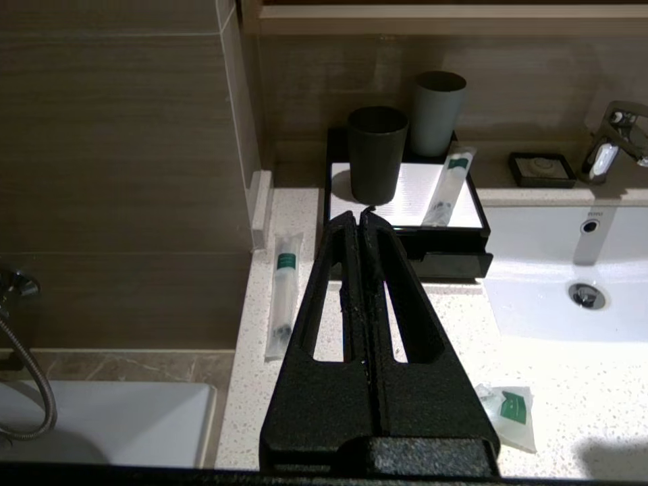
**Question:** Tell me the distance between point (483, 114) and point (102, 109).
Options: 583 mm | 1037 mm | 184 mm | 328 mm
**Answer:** 583 mm

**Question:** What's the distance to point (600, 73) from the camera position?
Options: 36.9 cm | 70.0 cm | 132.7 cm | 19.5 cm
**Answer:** 70.0 cm

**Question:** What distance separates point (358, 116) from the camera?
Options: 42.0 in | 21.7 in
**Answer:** 21.7 in

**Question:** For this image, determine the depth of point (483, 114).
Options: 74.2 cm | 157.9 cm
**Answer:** 74.2 cm

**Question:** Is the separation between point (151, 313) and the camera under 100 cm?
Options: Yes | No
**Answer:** Yes

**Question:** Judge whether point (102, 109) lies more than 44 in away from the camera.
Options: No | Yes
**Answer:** No

